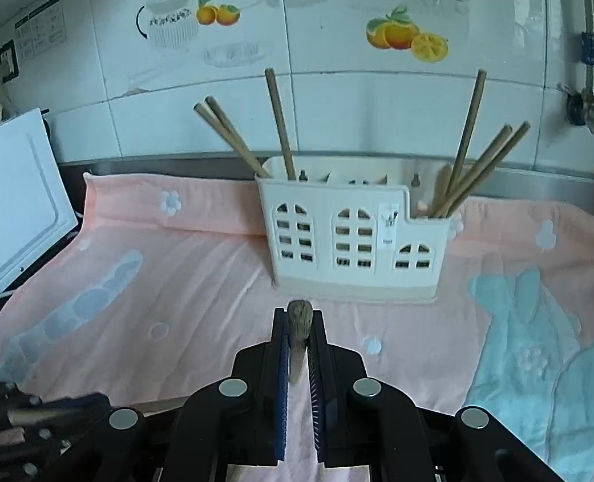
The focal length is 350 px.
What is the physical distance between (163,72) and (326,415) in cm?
52.2

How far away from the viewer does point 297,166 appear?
38.1 cm

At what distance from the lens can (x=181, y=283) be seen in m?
0.43

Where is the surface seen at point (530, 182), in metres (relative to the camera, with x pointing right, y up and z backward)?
(0.302, 0.073, -0.377)

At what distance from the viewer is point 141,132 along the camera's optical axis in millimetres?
525

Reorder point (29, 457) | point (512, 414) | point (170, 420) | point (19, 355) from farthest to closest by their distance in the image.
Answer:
point (19, 355)
point (512, 414)
point (29, 457)
point (170, 420)

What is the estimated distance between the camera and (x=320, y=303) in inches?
15.27

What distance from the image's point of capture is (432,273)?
352mm

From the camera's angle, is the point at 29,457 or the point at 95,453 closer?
the point at 95,453

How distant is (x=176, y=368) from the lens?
321 millimetres

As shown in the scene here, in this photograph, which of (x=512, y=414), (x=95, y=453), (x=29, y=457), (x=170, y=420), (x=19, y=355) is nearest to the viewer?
(x=95, y=453)

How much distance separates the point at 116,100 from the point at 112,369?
42.9cm

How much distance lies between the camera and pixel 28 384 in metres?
0.29

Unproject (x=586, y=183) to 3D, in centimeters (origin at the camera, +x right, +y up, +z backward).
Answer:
(39.0, 7.4, -34.8)

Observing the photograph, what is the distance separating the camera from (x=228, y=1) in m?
0.38

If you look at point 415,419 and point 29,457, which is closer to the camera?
point 415,419

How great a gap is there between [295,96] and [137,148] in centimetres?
29.7

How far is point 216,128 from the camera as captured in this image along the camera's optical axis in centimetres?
29.6

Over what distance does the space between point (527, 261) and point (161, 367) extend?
0.47 metres

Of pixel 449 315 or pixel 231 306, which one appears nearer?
pixel 449 315

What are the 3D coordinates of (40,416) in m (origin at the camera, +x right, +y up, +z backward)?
(-0.148, -0.103, -0.143)

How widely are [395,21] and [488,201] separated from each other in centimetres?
25.0

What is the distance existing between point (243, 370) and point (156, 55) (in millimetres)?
508
